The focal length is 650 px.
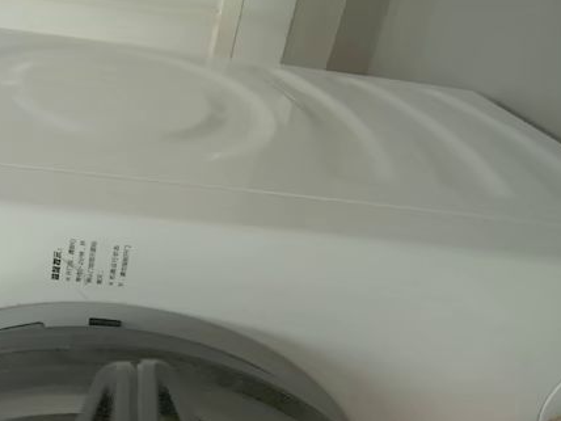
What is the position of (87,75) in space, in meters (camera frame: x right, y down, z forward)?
(-0.183, -0.129, 0.616)

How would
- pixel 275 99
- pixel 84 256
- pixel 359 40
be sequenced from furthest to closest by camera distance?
pixel 359 40 > pixel 275 99 > pixel 84 256

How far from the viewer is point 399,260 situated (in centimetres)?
42.5

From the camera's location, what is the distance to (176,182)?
1.375 feet

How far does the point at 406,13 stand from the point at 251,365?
844 millimetres

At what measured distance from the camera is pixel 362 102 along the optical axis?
0.74m

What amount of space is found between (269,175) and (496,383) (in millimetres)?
218

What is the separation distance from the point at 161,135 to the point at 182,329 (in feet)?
0.56

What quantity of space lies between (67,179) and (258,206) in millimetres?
120

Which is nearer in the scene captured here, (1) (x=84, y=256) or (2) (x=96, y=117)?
(1) (x=84, y=256)

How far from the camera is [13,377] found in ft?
1.16

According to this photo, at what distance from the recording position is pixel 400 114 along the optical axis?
0.72 m

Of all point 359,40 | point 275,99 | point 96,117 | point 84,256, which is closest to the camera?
point 84,256

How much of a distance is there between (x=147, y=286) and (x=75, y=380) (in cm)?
7.3

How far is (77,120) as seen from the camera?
488 mm

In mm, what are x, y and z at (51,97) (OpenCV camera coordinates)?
(-186, -95, 524)

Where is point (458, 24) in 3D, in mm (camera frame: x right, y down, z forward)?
(220, -238, 984)

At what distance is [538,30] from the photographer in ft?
2.71

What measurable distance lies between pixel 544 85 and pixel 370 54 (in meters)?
0.46

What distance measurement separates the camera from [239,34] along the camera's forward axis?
4.580 feet

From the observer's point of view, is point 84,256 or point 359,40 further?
point 359,40

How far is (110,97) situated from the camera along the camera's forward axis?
558 mm
